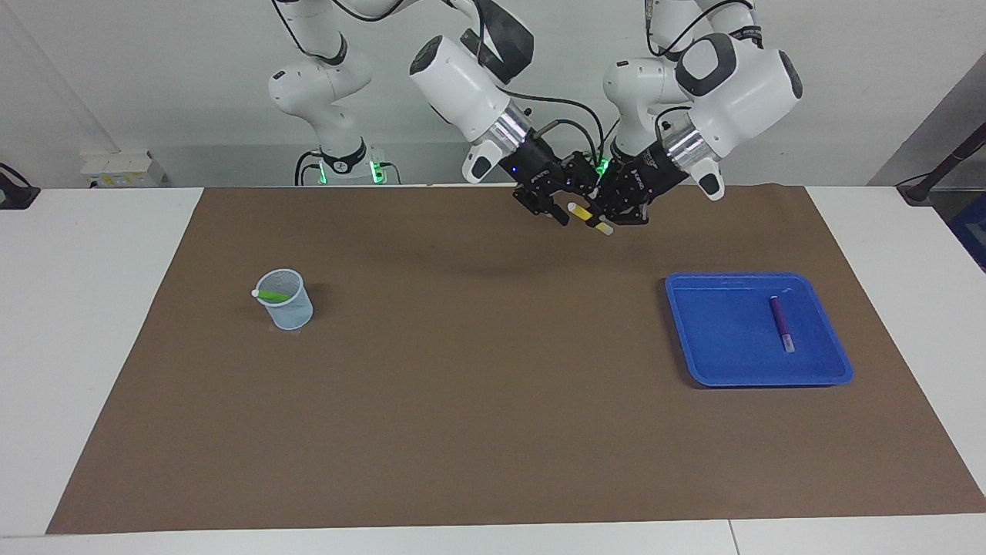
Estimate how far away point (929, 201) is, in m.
1.24
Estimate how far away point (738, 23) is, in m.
0.78
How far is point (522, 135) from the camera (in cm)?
68.2
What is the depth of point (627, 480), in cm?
82.9
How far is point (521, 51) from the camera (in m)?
0.70
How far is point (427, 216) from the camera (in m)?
1.18
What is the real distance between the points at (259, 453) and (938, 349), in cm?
137.0
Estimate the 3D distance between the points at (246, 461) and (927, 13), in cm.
232.8
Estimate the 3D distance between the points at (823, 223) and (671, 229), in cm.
39.9
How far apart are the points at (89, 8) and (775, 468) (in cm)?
214.7
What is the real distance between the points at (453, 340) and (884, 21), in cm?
181.0
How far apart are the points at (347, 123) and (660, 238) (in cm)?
83.7
